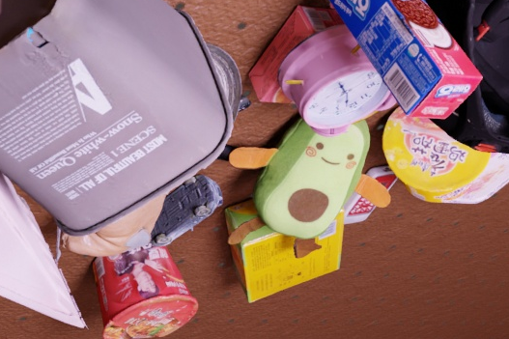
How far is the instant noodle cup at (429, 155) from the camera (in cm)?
119.5
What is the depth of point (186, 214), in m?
1.141
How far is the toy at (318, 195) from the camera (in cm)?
113.3
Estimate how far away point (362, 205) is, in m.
1.340
